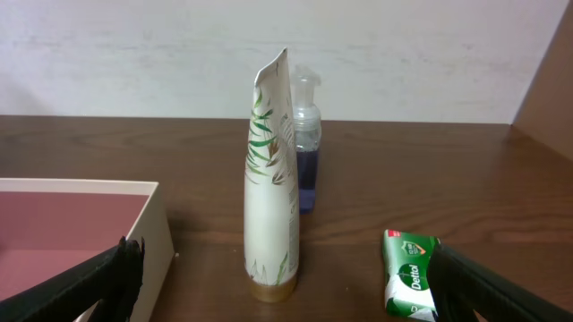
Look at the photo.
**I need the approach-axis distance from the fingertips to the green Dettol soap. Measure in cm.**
15.7 centimeters

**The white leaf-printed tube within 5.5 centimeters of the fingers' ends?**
no

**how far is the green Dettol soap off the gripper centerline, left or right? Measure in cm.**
right: 12.4 centimeters

